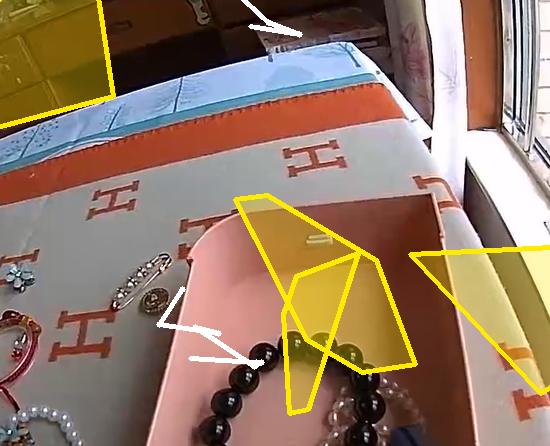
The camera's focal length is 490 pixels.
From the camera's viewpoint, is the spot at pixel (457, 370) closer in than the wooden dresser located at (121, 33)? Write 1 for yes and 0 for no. 1
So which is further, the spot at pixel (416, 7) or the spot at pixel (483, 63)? the spot at pixel (483, 63)
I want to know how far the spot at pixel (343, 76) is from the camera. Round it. 50 cm
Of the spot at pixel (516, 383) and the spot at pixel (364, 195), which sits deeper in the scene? the spot at pixel (364, 195)
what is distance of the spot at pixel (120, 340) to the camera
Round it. 28 cm
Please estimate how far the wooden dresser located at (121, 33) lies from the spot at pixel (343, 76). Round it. 85 cm
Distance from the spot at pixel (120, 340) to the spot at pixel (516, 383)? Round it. 23 cm
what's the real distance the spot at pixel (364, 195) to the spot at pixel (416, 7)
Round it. 51 cm
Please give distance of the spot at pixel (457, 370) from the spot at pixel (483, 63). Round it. 90 cm
